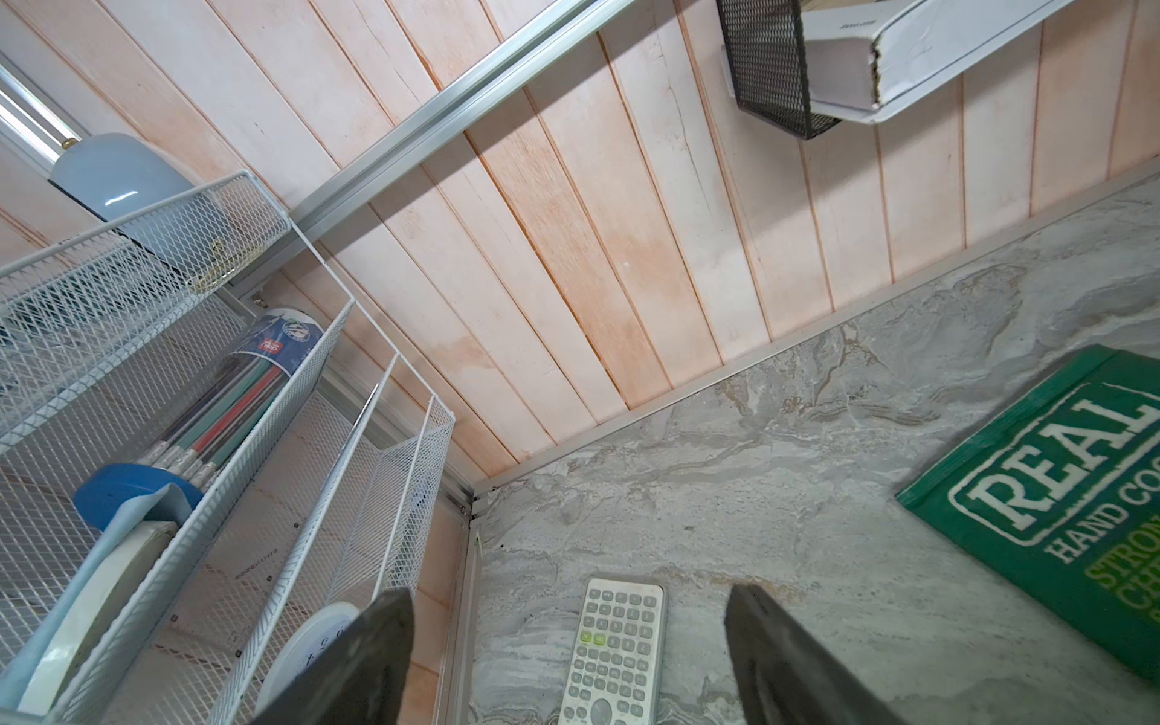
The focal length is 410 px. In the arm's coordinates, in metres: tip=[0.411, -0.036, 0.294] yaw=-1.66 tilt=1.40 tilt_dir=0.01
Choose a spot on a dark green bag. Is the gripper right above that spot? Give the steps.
Dark green bag: at (1045, 494)
Where the gripper would land: below the picture
Gap right in the picture ≈ 0.209 m
Gap up in the picture ≈ 0.119 m
Picture right, in the arm's axes = (cos(yaw), sin(yaw)) = (cos(-1.66), sin(-1.66)) = (-0.089, -0.996)
Picture up, in the arm's axes = (-sin(yaw), cos(yaw)) = (0.996, -0.089)
Move = gap right * picture right + gap up * picture up = 0.209 * (-0.089, -0.996) + 0.119 * (0.996, -0.089) = (0.100, -0.219) m
New position = tip + move = (0.411, -0.036) + (0.100, -0.219) = (0.511, -0.255) m
Distance to move = sqrt(0.100^2 + (-0.219)^2) = 0.241 m
Lined up (within 0.02 m)? 0.241 >= 0.02, so no
